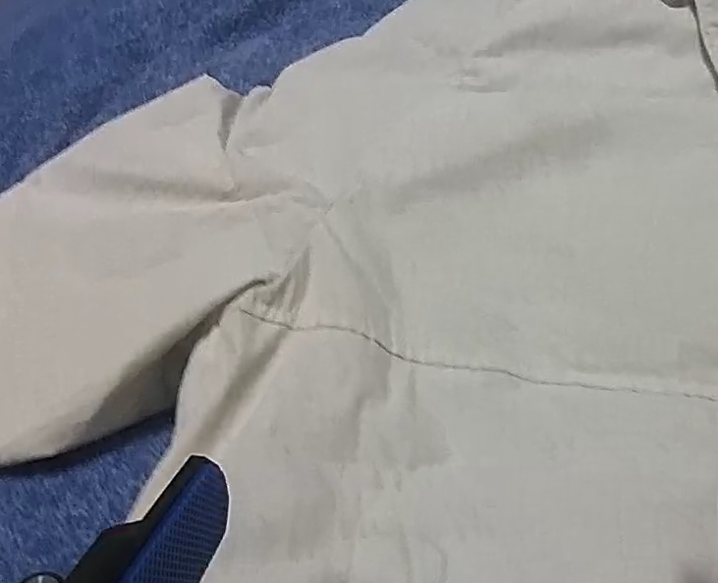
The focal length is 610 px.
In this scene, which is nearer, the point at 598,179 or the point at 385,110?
the point at 598,179

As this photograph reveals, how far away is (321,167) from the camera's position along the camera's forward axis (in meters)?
0.27

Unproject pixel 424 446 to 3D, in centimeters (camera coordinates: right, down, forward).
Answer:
(2.1, 5.1, 19.5)

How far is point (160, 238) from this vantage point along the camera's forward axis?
0.26m

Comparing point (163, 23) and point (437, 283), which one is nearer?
point (437, 283)

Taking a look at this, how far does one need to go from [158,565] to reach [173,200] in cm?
21.3

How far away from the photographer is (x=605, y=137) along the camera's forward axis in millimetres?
246

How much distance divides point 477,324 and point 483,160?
0.08 metres

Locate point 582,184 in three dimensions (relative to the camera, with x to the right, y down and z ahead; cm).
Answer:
(9.2, -4.5, 23.7)

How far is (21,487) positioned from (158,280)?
10.7 centimetres

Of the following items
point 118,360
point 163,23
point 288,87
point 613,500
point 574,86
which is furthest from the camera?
point 163,23

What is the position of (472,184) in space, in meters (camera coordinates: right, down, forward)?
(0.047, -0.045, 0.247)

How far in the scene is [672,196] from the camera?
224 millimetres

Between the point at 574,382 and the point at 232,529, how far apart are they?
12.3 cm

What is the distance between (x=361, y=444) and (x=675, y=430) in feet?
0.34

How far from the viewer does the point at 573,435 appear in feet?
0.60

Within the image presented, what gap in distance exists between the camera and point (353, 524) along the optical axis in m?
0.18

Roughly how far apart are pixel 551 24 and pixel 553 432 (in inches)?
8.40

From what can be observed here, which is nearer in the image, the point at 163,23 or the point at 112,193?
the point at 112,193

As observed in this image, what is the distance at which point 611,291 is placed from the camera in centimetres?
20.9

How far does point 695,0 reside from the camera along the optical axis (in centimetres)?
26.4

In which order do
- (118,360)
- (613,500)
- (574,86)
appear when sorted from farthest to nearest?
(574,86) → (118,360) → (613,500)

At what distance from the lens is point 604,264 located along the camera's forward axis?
215mm
